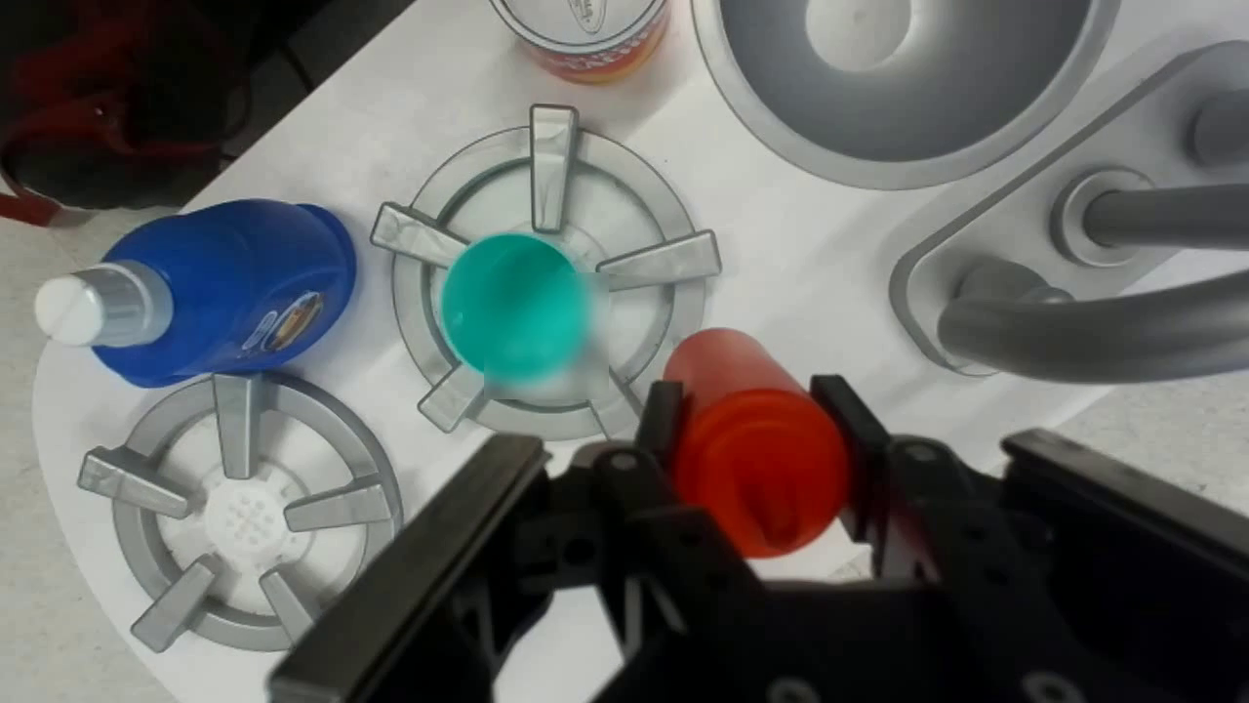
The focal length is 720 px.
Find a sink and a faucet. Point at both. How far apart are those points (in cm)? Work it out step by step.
Sink: pixel (956, 106), depth ≈ 29.9 cm
Faucet: pixel (1103, 343), depth ≈ 15.4 cm
Offset across the image ≈ 10.7 cm
Depth offset = 29.9 - 15.4 = 14.5 cm
Straight-line distance = √(offset across the image² + depth offset²) = √(10.7² + 14.5²) = 18.0 cm
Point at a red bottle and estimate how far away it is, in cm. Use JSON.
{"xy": [766, 477], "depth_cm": 14.0}
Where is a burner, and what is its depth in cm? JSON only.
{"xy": [663, 261], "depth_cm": 27.4}
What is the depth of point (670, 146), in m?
0.290
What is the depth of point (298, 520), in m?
0.304
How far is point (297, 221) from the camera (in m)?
0.265
